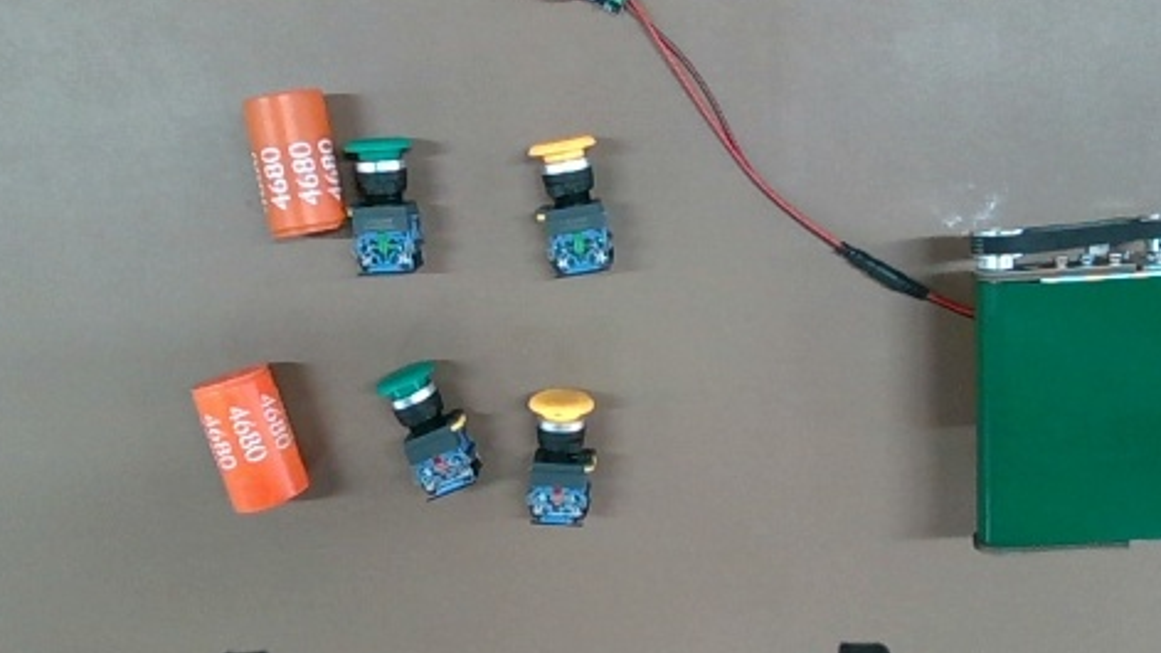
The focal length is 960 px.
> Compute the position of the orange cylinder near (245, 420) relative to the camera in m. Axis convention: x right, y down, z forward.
(-0.222, 0.066, 0.563)
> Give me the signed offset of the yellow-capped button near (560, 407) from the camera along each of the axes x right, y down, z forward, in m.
(-0.036, 0.059, 0.568)
